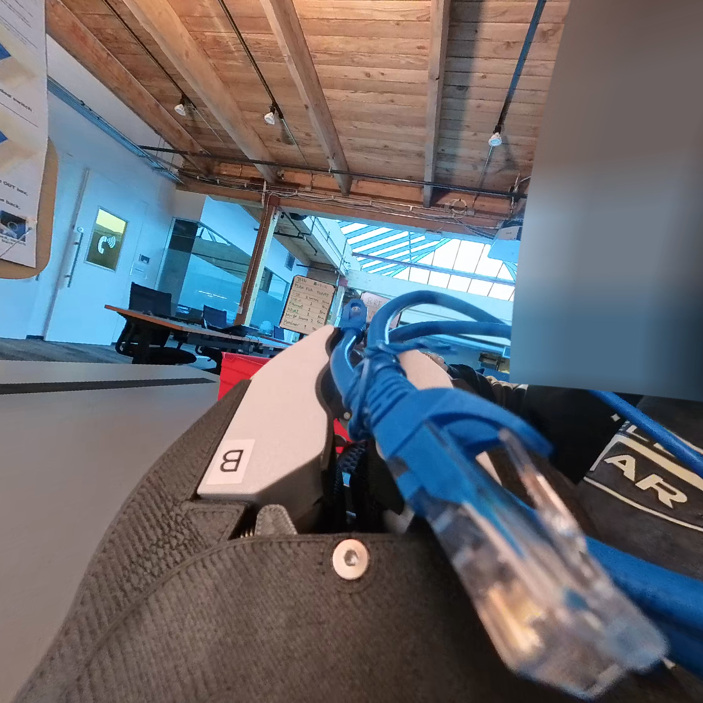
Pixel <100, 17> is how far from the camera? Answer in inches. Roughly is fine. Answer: around 119 inches
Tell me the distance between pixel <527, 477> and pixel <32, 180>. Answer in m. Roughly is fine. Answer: around 0.66 meters
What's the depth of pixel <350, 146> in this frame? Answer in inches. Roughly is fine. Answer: around 154 inches
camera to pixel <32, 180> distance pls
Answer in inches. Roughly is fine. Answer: around 17 inches
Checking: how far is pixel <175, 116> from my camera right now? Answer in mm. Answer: around 4259 millimeters
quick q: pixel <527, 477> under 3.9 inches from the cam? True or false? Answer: true
